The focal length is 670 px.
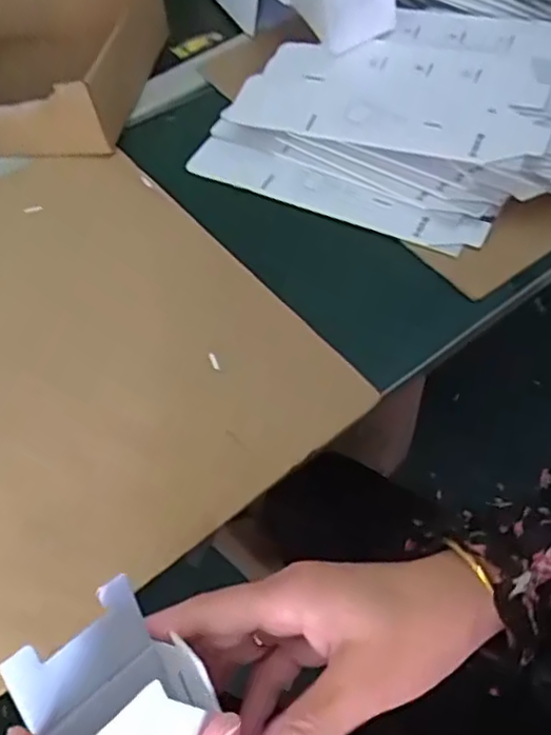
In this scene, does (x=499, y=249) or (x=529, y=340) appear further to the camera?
(x=529, y=340)

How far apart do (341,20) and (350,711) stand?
55.5 centimetres

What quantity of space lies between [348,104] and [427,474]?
0.77 meters

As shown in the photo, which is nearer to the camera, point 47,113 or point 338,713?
point 338,713

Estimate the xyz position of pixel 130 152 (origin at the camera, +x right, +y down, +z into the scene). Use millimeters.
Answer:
(-141, -208, 647)

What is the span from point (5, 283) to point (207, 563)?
30.1 centimetres

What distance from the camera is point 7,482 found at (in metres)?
0.46

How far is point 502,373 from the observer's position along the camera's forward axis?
1252 millimetres

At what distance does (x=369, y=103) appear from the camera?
575 mm

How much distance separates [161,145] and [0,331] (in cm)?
23.8

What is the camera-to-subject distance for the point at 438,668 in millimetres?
288

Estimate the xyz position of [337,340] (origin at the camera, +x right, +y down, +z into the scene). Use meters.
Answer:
(0.056, -0.024, 0.606)

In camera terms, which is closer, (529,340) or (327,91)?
(327,91)

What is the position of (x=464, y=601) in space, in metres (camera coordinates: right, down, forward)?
(0.084, 0.105, 0.296)

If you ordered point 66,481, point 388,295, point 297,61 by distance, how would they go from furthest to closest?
1. point 297,61
2. point 388,295
3. point 66,481

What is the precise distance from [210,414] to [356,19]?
385 millimetres

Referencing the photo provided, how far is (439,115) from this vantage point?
21.94 inches

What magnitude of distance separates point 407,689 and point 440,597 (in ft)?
0.14

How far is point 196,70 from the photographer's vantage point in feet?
2.34

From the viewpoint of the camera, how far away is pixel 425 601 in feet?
0.95

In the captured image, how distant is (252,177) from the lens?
61.6 centimetres

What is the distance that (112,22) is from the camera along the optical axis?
0.69 metres

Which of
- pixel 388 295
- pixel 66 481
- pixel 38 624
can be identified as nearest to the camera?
pixel 38 624
